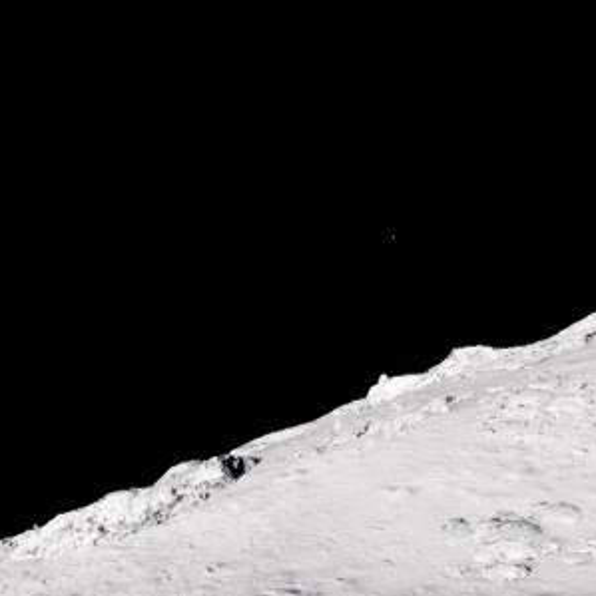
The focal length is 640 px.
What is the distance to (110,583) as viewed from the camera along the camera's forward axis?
2543 centimetres

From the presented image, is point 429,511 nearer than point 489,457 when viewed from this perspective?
Yes

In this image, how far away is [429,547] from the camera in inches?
825

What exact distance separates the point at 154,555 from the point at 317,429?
62.1 ft

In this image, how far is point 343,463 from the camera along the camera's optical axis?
33028 millimetres

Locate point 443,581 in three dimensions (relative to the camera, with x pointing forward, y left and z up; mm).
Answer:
(18252, -4391, -8631)

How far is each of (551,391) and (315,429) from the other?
1744 centimetres

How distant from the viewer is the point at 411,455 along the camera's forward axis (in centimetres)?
3083

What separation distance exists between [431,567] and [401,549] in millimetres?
1997

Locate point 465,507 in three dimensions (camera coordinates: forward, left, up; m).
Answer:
(23.53, -6.32, -8.11)

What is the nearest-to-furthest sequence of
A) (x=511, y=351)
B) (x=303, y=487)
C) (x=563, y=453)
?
(x=563, y=453) < (x=303, y=487) < (x=511, y=351)

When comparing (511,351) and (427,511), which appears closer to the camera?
(427,511)

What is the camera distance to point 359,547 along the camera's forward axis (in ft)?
73.6

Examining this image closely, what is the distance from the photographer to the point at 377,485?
93.2ft

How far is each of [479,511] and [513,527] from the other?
8.84 feet

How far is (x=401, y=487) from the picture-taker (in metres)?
27.2

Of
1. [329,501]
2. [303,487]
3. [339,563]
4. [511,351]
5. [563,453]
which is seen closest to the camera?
[339,563]

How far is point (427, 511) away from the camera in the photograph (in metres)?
24.1

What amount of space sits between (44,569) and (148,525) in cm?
603

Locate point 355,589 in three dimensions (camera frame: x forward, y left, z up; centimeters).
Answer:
(1898, -185, -932)

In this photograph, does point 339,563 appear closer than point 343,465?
Yes

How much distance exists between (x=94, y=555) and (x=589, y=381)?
27.3 meters

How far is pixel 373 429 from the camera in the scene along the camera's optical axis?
36.5 metres
